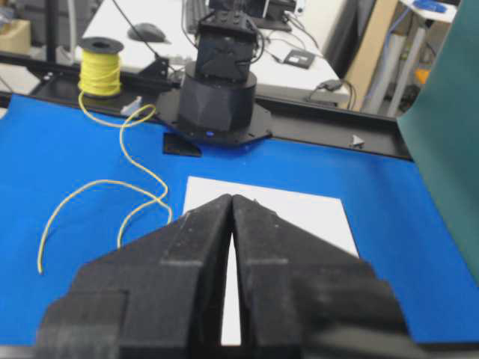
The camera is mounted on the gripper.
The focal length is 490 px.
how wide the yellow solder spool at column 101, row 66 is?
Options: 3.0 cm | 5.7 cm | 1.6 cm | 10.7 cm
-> 5.7 cm
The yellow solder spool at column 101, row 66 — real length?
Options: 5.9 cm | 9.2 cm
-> 9.2 cm
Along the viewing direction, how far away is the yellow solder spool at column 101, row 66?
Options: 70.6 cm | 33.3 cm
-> 70.6 cm
